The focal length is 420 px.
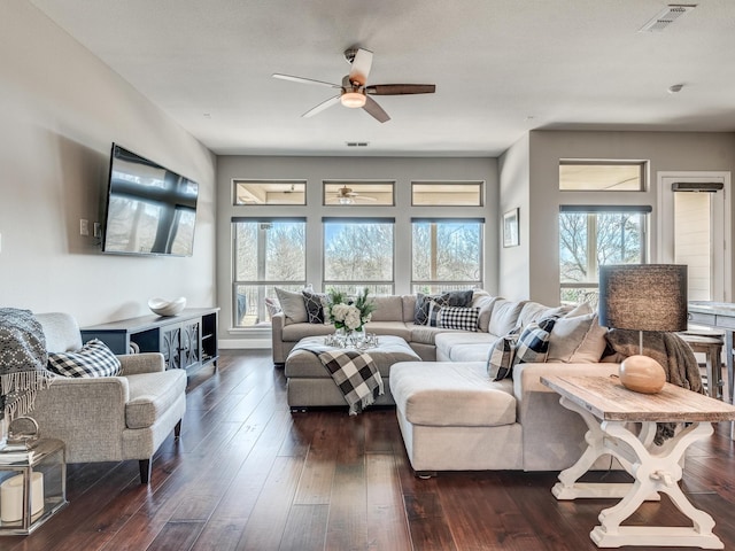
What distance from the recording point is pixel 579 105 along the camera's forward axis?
4430 millimetres

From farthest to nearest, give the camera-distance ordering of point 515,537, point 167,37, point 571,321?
point 167,37 → point 571,321 → point 515,537

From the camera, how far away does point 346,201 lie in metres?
6.38

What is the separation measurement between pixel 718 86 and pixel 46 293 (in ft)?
19.7

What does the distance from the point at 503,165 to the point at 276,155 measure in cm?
341

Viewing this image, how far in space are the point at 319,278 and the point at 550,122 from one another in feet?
12.3

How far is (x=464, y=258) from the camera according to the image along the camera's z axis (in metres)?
6.55

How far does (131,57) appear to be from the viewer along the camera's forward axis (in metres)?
3.40

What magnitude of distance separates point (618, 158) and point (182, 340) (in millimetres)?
5595

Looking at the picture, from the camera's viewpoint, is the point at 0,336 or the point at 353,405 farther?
the point at 353,405

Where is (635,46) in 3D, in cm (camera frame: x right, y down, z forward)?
(208, -178, 323)

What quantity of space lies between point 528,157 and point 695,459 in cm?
378

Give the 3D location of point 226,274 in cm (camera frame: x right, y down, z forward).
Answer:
(-215, -1, 637)

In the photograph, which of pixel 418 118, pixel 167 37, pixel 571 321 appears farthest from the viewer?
pixel 418 118

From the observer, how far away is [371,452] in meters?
2.64

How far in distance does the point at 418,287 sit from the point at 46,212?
4762mm

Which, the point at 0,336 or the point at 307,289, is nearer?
the point at 0,336

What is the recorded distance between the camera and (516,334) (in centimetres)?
280

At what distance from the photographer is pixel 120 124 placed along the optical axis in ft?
12.4

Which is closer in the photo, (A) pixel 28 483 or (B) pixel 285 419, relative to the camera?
(A) pixel 28 483

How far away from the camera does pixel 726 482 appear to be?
228 cm

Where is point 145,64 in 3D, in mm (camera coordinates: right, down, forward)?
(-1877, -1780, 3512)

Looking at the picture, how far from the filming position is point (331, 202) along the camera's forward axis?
6410 mm
